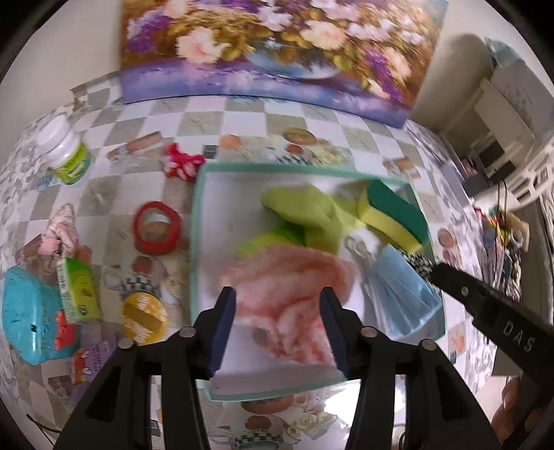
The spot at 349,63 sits 26.8 centimeters from the camera.
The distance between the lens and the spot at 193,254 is 17.7 centimeters.
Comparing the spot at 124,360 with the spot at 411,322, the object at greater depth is the spot at 411,322.
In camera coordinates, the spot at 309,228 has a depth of 19.3 centimeters.
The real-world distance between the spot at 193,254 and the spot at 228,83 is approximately 30.0 centimeters.
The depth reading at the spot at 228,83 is 28.6 centimeters.
